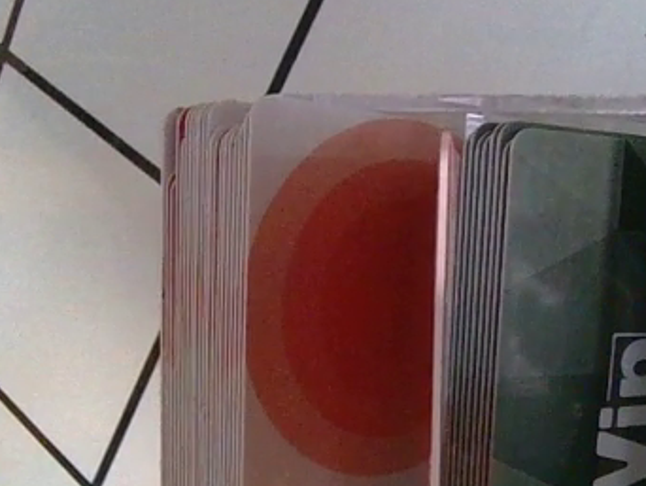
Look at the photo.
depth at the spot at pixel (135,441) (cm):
22.7
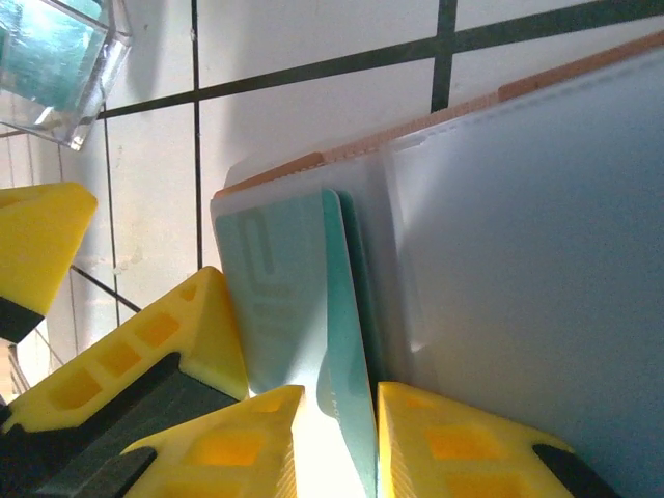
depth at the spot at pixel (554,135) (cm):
6.4
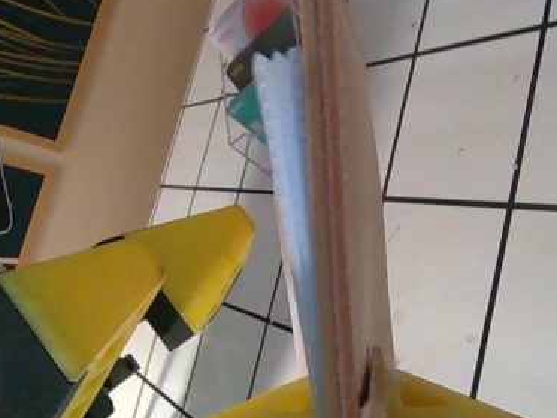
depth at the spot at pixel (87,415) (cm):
22.4
